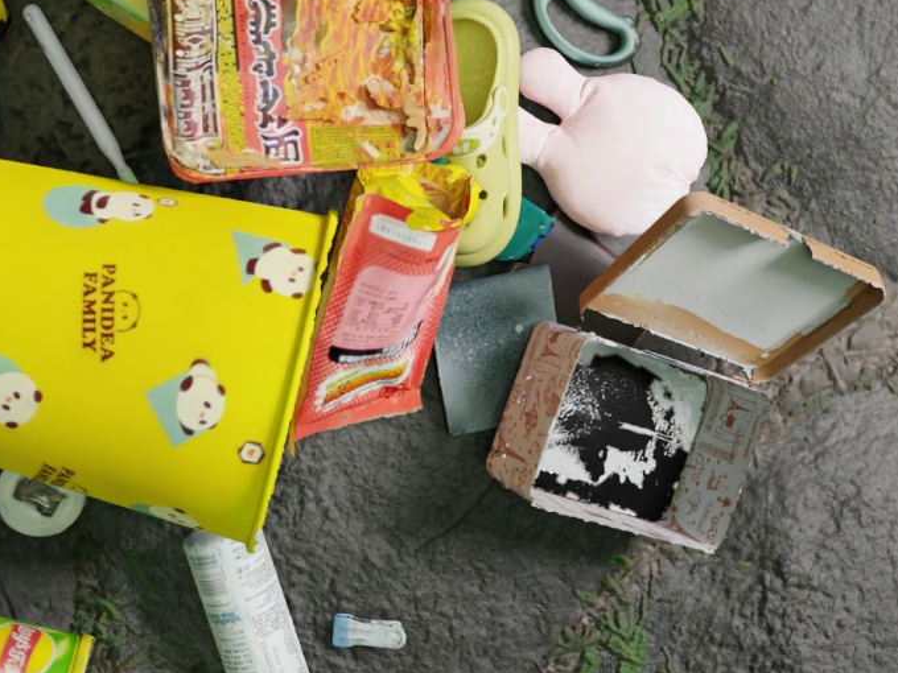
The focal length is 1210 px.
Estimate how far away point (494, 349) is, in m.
0.902
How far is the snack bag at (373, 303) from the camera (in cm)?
83.0
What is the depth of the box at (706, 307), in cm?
87.0
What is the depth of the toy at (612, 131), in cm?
89.6
